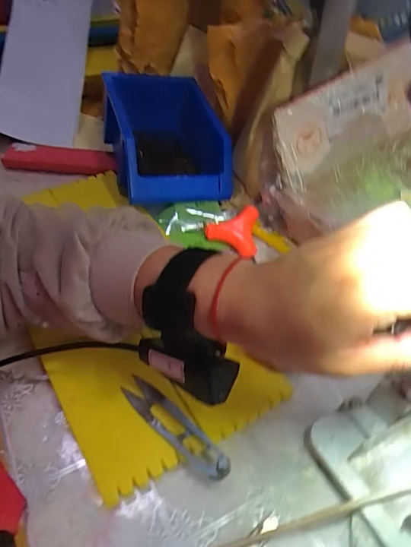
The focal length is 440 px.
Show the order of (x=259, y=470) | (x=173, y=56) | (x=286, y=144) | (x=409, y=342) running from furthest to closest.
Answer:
1. (x=173, y=56)
2. (x=286, y=144)
3. (x=259, y=470)
4. (x=409, y=342)

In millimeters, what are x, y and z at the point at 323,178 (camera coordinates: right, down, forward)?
(120, -96, 440)

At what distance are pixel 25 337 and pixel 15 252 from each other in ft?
0.30

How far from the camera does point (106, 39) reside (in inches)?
30.17

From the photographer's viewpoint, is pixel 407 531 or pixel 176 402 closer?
pixel 407 531

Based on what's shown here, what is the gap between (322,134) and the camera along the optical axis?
428 millimetres

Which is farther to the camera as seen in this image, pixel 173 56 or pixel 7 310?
pixel 173 56

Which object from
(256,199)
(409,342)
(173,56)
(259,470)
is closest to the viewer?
(409,342)

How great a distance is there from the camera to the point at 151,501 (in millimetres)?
299

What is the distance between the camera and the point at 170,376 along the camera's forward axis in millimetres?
300

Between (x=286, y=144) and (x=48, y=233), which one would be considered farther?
(x=286, y=144)

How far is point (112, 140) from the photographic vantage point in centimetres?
55.8

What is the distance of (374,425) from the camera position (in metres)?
0.32

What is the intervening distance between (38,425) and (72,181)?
314mm

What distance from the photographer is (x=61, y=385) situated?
1.149 ft

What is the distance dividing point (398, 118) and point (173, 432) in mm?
377

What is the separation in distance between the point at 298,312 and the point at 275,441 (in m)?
0.17

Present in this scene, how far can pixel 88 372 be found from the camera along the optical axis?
1.161 feet

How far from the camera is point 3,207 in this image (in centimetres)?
34.2

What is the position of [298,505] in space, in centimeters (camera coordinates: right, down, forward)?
(6.5, 16.2, 30.3)

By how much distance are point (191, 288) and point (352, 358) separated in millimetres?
98

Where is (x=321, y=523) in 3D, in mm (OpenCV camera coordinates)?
(77, 166, 290)

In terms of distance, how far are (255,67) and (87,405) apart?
0.40 meters
